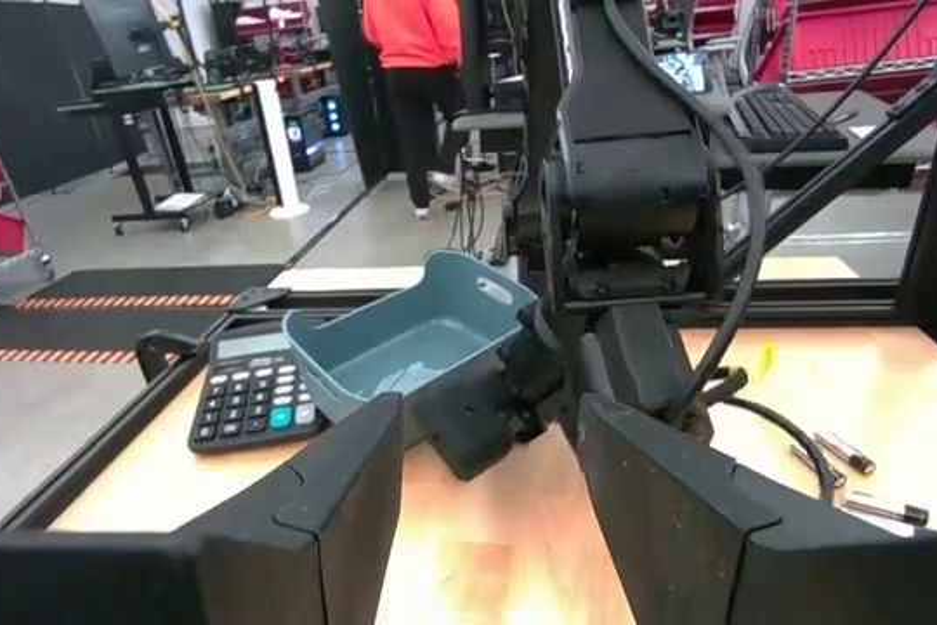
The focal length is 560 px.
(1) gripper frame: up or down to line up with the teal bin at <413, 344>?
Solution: down
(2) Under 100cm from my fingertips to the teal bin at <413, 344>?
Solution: yes
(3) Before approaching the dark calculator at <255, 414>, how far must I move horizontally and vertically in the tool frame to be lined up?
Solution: 181mm left, then 191mm down
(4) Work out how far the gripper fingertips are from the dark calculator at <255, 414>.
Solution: 426mm
